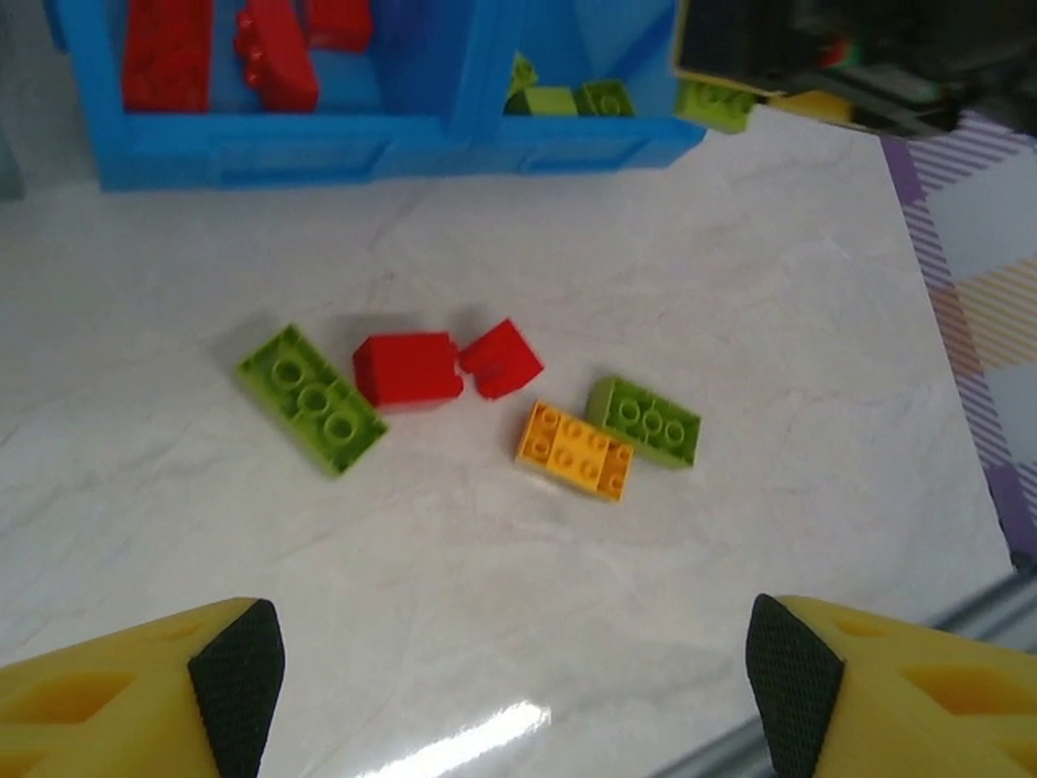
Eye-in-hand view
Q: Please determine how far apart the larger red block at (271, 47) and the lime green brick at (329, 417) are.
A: The 3D distance between the larger red block at (271, 47) and the lime green brick at (329, 417) comes to 168 mm.
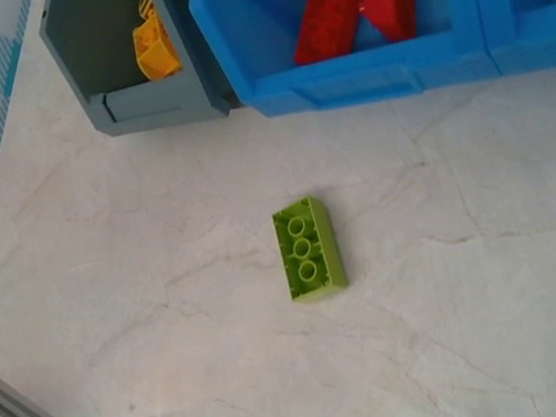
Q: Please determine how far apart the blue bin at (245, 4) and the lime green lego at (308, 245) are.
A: The 3D distance between the blue bin at (245, 4) and the lime green lego at (308, 245) comes to 165 mm.
